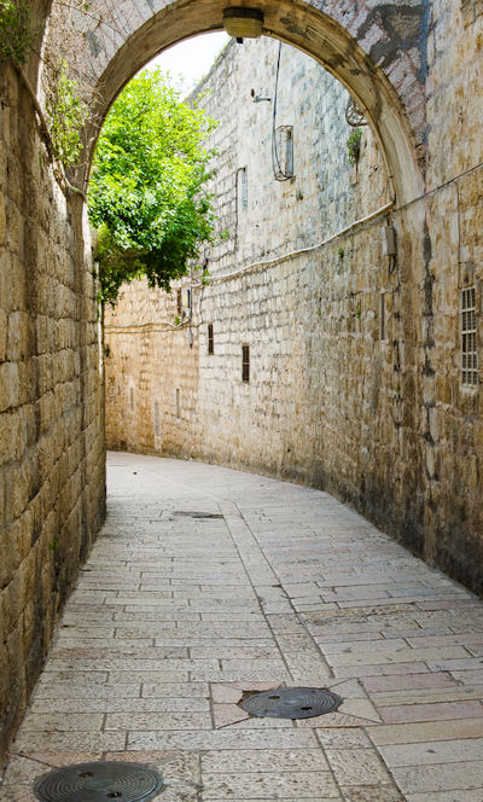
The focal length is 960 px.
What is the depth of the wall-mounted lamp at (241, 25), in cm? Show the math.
Endpoints: (223, 24), (263, 24)
True span ~ 34.0 cm
Span in the image = 263 - 223 = 40 px
Distance from the camera = focal length * true span / span in the image = 960 * 34.0 / 40 = 816.0 cm
